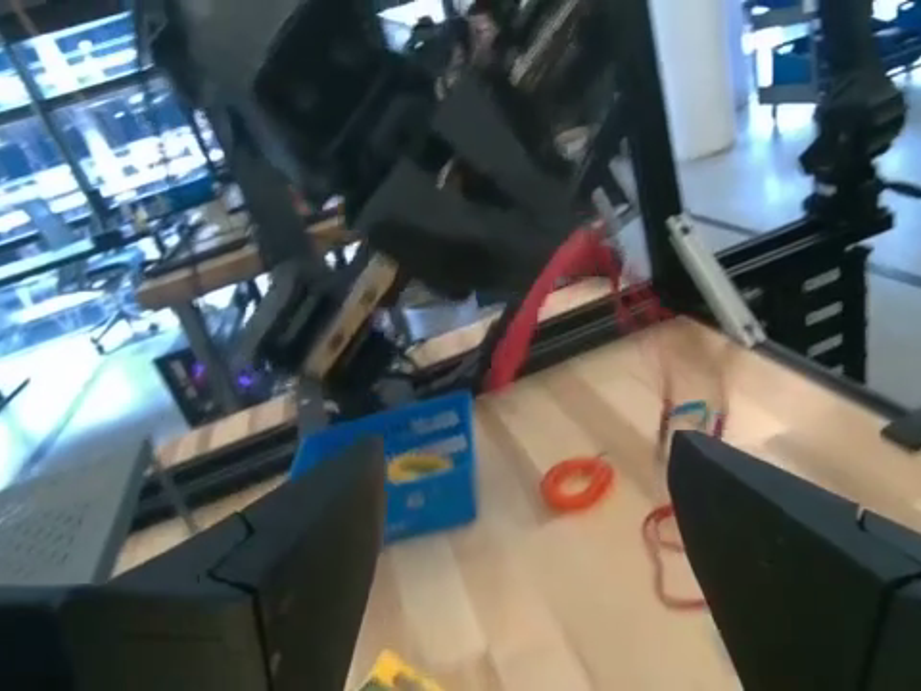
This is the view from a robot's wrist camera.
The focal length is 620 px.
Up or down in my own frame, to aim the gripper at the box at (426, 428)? Down.
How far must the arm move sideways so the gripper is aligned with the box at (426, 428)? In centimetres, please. Left: 5.8 centimetres.
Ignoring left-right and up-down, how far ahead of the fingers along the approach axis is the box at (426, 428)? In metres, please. 0.396 metres.
